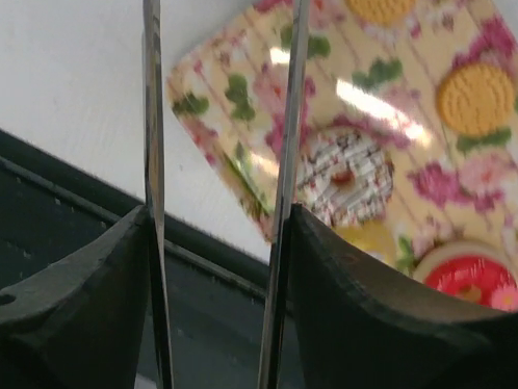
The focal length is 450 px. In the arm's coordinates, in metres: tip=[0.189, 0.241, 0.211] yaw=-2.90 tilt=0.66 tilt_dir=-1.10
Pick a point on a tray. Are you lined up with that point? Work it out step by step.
Tray: at (444, 170)
Spot straight below the gripper: (267, 122)
Offset right in the image ≈ 0.127 m
Offset up in the image ≈ -0.031 m
Image right, in the arm's axes = (cos(yaw), sin(yaw)) = (cos(-2.90), sin(-2.90)) = (-0.971, -0.239)
Image up, in the arm's axes = (-sin(yaw), cos(yaw)) = (0.239, -0.971)
Move = offset right × image right + offset up × image up = 0.127 × (-0.971, -0.239) + (-0.031) × (0.239, -0.971) = (-0.131, 0.000) m
New position = tip + move = (0.189, 0.241) + (-0.131, 0.000) = (0.058, 0.241) m
Distance to move = √((-0.131)² + 0.000²) = 0.131 m
Lined up (within 0.02 m)? 0.131 ≥ 0.02, so no
